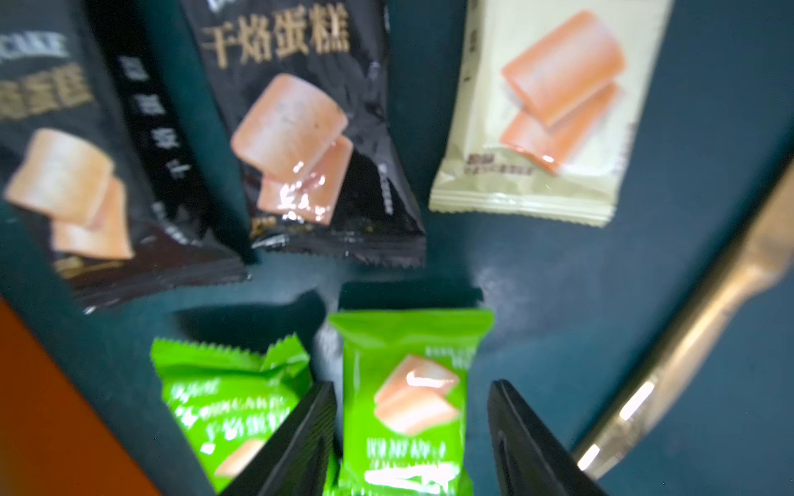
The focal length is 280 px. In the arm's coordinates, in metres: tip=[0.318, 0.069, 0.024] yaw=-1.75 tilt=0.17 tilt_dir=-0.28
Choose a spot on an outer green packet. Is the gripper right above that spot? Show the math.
Outer green packet: pixel (408, 399)
Where the gripper would land: (415, 405)
Offset right in the picture ≈ -0.002 m
Offset up in the picture ≈ 0.002 m
Picture right, in the arm's axes = (cos(yaw), sin(yaw)) = (cos(-1.75), sin(-1.75)) = (-0.178, -0.984)
Picture up, in the arm's axes = (-sin(yaw), cos(yaw)) = (0.984, -0.178)
Move = offset right × picture right + offset up × picture up = -0.002 × (-0.178, -0.984) + 0.002 × (0.984, -0.178) = (0.002, 0.002) m
Goal = tip + move = (0.318, 0.069) + (0.002, 0.002) = (0.320, 0.071) m
Distance to move = √(0.002² + 0.002²) = 0.003 m
Lined up (within 0.02 m)? 0.003 < 0.02, so yes
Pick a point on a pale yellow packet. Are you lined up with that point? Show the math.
Pale yellow packet: pixel (554, 111)
Where the gripper would land: (415, 405)
Offset right in the picture ≈ 0.032 m
Offset up in the picture ≈ 0.085 m
Picture right, in the arm's axes = (cos(yaw), sin(yaw)) = (cos(-1.75), sin(-1.75)) = (-0.178, -0.984)
Picture up, in the arm's axes = (-sin(yaw), cos(yaw)) = (0.984, -0.178)
Move = offset right × picture right + offset up × picture up = 0.032 × (-0.178, -0.984) + 0.085 × (0.984, -0.178) = (0.078, -0.047) m
Goal = tip + move = (0.318, 0.069) + (0.078, -0.047) = (0.396, 0.022) m
Distance to move = √(0.078² + (-0.047)²) = 0.091 m
Lined up (within 0.02 m)? 0.091 ≥ 0.02, so no
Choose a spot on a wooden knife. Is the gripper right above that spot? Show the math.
Wooden knife: pixel (687, 344)
Where the gripper would land: (415, 405)
Offset right in the picture ≈ 0.101 m
Offset up in the picture ≈ 0.013 m
Picture right, in the arm's axes = (cos(yaw), sin(yaw)) = (cos(-1.75), sin(-1.75)) = (-0.178, -0.984)
Picture up, in the arm's axes = (-sin(yaw), cos(yaw)) = (0.984, -0.178)
Move = offset right × picture right + offset up × picture up = 0.101 × (-0.178, -0.984) + 0.013 × (0.984, -0.178) = (-0.005, -0.102) m
Goal = tip + move = (0.318, 0.069) + (-0.005, -0.102) = (0.313, -0.033) m
Distance to move = √((-0.005)² + (-0.102)²) = 0.102 m
Lined up (within 0.02 m)? 0.102 ≥ 0.02, so no
